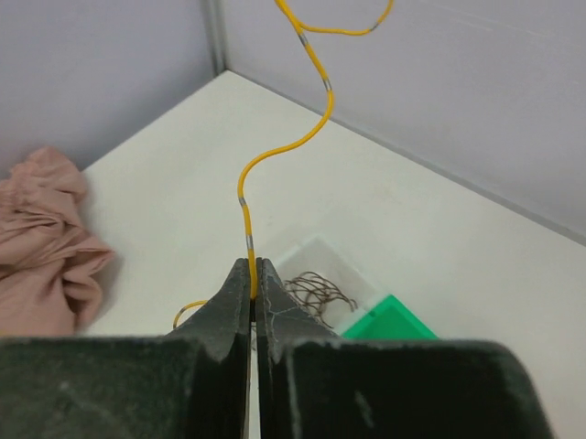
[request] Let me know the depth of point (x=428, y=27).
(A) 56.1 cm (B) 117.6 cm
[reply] A
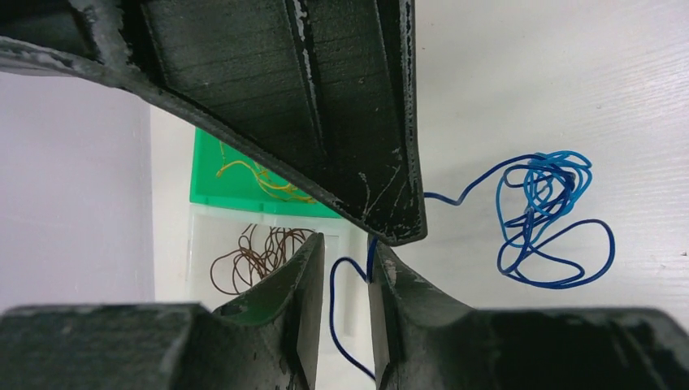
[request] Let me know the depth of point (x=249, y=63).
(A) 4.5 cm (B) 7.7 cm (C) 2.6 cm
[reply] B
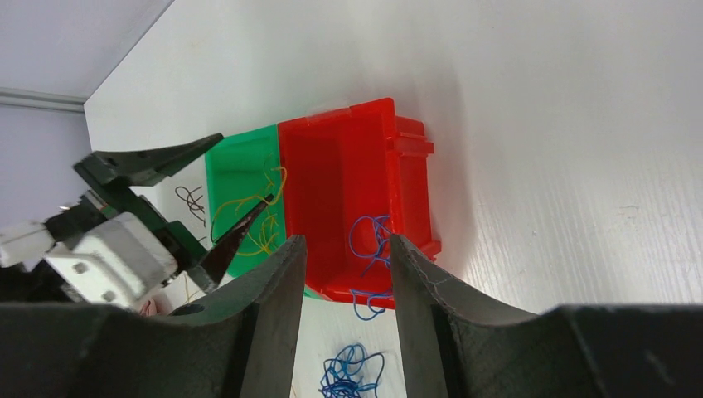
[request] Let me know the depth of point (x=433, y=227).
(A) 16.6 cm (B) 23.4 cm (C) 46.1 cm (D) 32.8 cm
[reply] D
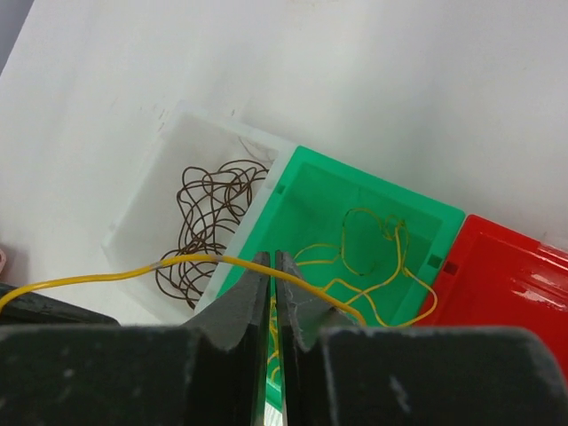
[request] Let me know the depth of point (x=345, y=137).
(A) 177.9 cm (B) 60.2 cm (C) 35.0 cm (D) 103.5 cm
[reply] C
